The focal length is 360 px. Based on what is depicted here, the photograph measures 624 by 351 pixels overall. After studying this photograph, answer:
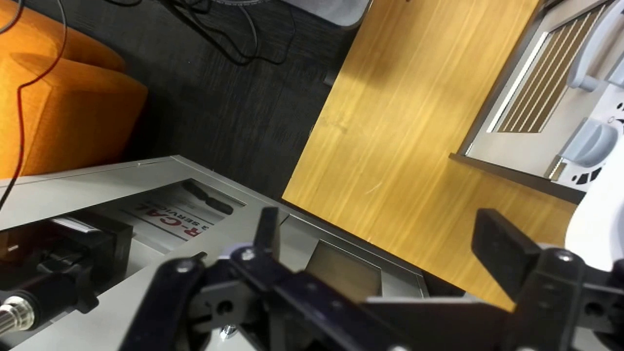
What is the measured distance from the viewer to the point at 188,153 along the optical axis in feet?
4.388

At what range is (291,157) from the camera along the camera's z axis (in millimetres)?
1270

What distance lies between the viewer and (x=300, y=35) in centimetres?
119.6

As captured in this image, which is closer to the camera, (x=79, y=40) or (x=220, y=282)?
(x=220, y=282)

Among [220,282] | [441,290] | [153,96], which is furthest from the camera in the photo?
[153,96]

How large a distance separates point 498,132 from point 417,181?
254 millimetres

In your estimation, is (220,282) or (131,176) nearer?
(220,282)

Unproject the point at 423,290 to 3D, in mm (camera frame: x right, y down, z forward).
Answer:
(310, 316, 994)

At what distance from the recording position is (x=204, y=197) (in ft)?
4.035

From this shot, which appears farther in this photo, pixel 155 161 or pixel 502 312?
pixel 155 161

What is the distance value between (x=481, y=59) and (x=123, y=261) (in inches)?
34.39

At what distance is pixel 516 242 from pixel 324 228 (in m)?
1.035

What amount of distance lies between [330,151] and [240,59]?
2.004 ft

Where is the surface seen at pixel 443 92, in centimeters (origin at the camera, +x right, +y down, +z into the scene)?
(28.9, -18.4, 78.3)

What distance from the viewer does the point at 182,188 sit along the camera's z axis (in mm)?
1218

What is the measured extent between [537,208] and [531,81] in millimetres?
338

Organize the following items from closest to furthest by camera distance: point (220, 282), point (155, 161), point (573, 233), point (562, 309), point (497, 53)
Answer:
point (562, 309)
point (220, 282)
point (573, 233)
point (497, 53)
point (155, 161)

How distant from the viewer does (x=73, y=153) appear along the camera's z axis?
985 mm

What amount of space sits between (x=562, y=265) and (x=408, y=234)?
756 mm

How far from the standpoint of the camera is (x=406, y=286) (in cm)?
97.9

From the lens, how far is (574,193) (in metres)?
0.313

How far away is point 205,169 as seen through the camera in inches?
52.00

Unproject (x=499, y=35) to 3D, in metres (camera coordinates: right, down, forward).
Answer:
(0.392, -0.295, 0.747)
